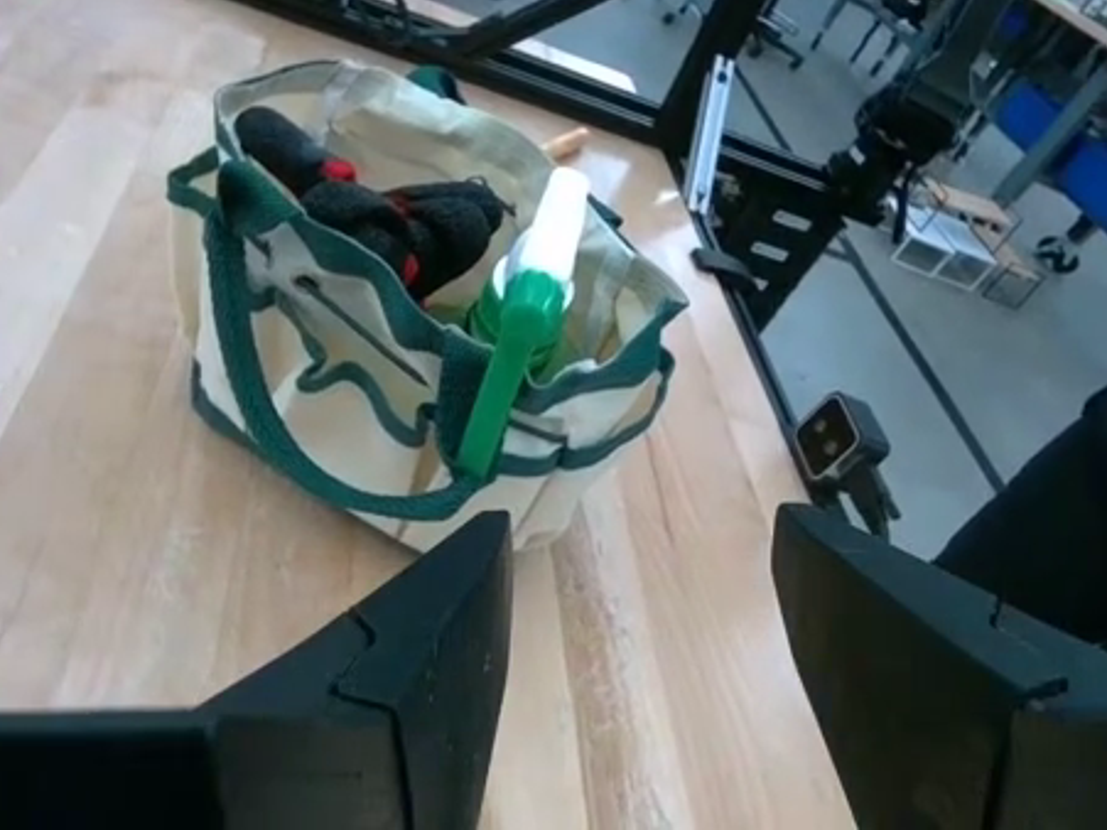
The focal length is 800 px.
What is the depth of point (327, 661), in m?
0.065
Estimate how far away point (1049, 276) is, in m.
4.148
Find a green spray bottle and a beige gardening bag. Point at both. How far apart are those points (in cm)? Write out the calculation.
Green spray bottle: at (506, 337), depth: about 21.3 cm
Beige gardening bag: at (362, 413), depth: about 27.3 cm
Offset in the image plane: about 5.8 cm
Depth offset = 27.3 - 21.3 = 6.0 cm
Total distance = sqrt(offset in the image plane^2 + depth offset^2) = sqrt(5.8^2 + 6.0^2) = 8.3 cm
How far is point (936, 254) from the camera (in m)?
3.491
